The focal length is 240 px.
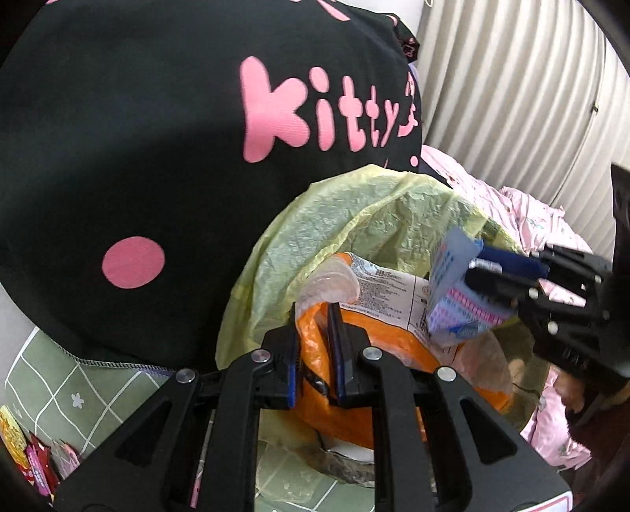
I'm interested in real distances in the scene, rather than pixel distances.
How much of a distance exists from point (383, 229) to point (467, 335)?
0.098m

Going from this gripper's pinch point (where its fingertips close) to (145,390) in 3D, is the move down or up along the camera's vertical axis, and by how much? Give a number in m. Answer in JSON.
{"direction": "down", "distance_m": 0.067}

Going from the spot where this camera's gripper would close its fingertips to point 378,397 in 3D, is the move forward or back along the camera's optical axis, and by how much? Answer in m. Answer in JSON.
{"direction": "back", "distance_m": 0.065}

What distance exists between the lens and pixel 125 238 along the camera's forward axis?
0.092m

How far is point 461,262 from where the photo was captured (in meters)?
0.114

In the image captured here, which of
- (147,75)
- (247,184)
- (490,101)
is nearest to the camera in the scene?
(147,75)

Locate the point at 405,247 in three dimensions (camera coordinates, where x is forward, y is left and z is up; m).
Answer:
(0.181, -0.074, 0.004)

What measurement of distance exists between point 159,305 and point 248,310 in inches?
2.27

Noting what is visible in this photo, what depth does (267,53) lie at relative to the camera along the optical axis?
4.11 inches

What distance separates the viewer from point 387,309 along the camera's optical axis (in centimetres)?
13.6

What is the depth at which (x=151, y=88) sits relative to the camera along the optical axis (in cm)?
7.1

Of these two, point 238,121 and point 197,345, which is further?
point 197,345

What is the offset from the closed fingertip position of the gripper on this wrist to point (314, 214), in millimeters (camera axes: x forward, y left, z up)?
(19, -2, 58)

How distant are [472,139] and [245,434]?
1976mm

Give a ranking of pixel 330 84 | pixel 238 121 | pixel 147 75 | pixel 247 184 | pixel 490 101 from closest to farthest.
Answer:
1. pixel 147 75
2. pixel 238 121
3. pixel 247 184
4. pixel 330 84
5. pixel 490 101

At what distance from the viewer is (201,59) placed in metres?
0.081

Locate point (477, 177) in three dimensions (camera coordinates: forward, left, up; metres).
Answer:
(1.511, -1.305, 0.591)

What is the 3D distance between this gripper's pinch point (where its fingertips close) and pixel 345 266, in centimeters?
3.3

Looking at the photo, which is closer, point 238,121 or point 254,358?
point 254,358

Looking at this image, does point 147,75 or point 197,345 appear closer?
point 147,75

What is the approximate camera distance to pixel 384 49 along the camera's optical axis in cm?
21.2

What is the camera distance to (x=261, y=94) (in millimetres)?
111

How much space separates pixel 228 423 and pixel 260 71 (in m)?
0.156

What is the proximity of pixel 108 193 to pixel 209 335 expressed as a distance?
0.402 ft

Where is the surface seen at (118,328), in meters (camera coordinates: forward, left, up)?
(0.107, 0.117, -0.046)

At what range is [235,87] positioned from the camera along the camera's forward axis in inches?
3.88

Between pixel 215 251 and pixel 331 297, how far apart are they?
0.243 feet
